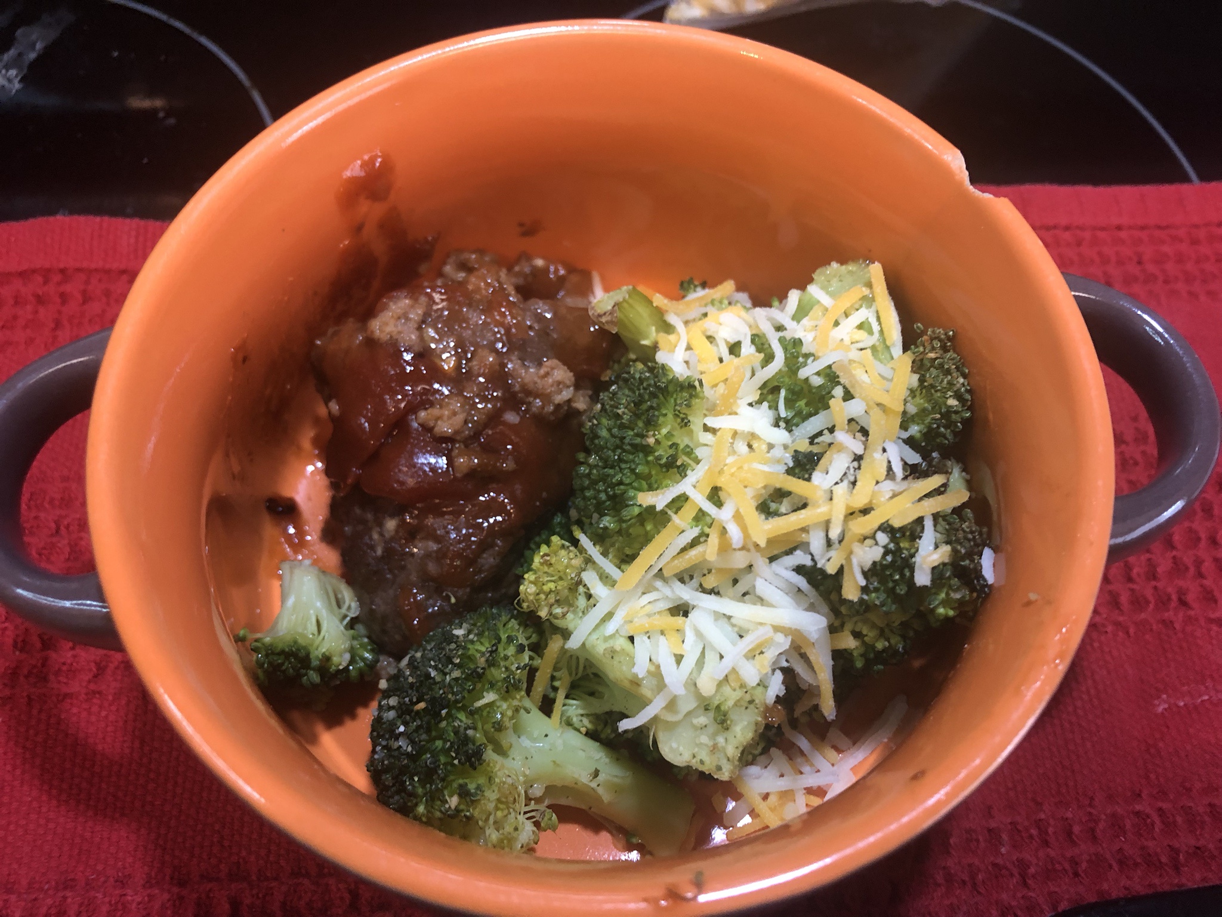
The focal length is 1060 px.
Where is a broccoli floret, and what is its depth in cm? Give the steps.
Position in the image: (501, 747)
Opposite edges: (386, 686), (682, 840)
Span in the image = sqrt((682 - 386)^2 + (840 - 686)^2) = 334 px
Actual span ≈ 4.7 cm
Depth = focal length * actual span / span in the image = 1060 * 4.7 / 334 = 14.9 cm
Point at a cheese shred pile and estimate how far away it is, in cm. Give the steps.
Position in the image: (747, 473)
Opposite edges: (681, 716), (872, 264)
Span in the image = sqrt((872 - 681)^2 + (716 - 264)^2) = 491 px
Actual span ≈ 6.8 cm
Depth = focal length * actual span / span in the image = 1060 * 6.8 / 491 = 14.7 cm
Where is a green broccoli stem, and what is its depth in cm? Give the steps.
Position in the image: (599, 780)
Opposite edges: (514, 731), (684, 831)
Span in the image = sqrt((684 - 514)^2 + (831 - 731)^2) = 197 px
Actual span ≈ 2.9 cm
Depth = focal length * actual span / span in the image = 1060 * 2.9 / 197 = 15.6 cm
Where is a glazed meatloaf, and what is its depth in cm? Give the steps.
Position in the image: (453, 434)
Opposite edges: (376, 640), (523, 255)
Span in the image = sqrt((523 - 376)^2 + (640 - 255)^2) = 412 px
Actual span ≈ 6.2 cm
Depth = focal length * actual span / span in the image = 1060 * 6.2 / 412 = 16.0 cm
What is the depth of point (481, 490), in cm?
15.8
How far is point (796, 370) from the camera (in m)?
0.153
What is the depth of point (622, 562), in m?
0.154
